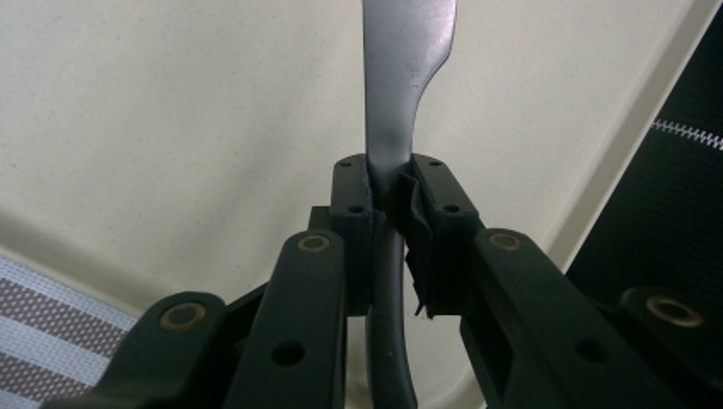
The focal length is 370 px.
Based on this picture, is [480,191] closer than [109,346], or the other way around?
[109,346]

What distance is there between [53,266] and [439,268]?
0.129 m

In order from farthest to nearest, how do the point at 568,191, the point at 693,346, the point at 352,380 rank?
the point at 568,191, the point at 352,380, the point at 693,346

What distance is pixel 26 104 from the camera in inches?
4.83

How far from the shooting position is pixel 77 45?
125 mm

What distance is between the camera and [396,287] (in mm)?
113

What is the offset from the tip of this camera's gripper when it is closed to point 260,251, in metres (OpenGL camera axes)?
(-0.051, -0.017, -0.037)

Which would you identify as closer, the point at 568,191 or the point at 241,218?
the point at 241,218

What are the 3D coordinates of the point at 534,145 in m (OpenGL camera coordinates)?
(0.085, 0.029, -0.182)

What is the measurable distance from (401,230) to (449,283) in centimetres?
2.7

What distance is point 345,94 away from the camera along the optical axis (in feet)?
0.503

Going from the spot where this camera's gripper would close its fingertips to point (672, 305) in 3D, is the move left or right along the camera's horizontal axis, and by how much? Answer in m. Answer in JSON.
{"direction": "right", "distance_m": 0.043}

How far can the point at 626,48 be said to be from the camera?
0.193 metres

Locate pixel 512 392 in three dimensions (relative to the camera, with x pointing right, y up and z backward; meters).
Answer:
(0.025, -0.031, -0.061)

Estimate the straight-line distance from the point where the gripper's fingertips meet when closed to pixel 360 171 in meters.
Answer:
0.018

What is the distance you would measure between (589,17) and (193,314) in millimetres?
220

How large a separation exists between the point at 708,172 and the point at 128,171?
0.261m

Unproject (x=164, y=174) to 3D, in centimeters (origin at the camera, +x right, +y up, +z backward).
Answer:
(-7.3, 1.1, -13.7)

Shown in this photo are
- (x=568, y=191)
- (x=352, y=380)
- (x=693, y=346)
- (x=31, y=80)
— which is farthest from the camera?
(x=568, y=191)

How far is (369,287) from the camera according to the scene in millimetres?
87

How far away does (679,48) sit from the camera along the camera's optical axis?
194mm

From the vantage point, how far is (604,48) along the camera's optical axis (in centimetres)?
19.0

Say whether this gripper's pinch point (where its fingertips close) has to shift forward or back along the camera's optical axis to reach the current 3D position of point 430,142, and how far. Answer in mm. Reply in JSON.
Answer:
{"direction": "forward", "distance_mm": 54}

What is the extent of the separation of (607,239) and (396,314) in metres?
0.134

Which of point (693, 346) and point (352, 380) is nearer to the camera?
point (693, 346)

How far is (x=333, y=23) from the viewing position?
0.149 metres

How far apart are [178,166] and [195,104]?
24 mm
